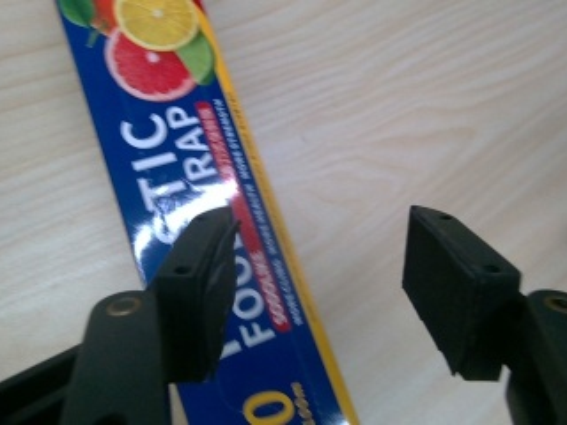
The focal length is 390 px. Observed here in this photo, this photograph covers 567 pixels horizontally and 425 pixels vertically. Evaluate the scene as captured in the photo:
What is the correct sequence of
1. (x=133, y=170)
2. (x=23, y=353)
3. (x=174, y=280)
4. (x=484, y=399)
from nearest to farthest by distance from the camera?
(x=174, y=280), (x=133, y=170), (x=23, y=353), (x=484, y=399)

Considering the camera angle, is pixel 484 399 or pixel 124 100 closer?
pixel 124 100

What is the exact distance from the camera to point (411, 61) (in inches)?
9.32

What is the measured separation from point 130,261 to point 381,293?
123 mm

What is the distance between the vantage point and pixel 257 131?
199mm

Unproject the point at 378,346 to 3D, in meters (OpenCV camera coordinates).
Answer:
(0.047, 0.067, 0.191)

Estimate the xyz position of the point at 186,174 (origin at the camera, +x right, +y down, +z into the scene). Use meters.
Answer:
(-0.033, -0.013, 0.130)

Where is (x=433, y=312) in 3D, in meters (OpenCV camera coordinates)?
(0.034, 0.023, 0.088)

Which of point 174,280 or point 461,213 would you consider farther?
point 461,213

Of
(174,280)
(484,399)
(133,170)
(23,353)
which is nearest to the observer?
(174,280)

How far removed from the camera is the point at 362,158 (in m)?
0.212

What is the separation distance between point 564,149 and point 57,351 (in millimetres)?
313

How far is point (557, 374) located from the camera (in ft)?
0.176

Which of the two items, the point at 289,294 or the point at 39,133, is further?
the point at 39,133

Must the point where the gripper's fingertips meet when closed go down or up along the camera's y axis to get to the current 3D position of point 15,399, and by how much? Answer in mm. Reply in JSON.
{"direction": "down", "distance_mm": 22}

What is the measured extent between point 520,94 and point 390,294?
0.556ft

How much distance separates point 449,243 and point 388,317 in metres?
0.125

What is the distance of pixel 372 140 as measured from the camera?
21.6 cm

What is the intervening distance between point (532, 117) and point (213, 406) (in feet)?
0.861

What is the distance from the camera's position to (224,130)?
0.446ft

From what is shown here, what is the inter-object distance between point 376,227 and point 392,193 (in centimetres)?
2.2

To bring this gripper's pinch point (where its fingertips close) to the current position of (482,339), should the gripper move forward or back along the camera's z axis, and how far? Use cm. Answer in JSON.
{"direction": "back", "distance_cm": 4.0}

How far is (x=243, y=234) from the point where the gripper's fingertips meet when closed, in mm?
29

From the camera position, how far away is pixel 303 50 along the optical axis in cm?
21.7

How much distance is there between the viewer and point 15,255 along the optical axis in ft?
0.511

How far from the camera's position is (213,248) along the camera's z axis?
8.1 centimetres

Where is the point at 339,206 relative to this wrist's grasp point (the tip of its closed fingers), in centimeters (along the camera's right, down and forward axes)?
(1.9, -1.1, 8.8)
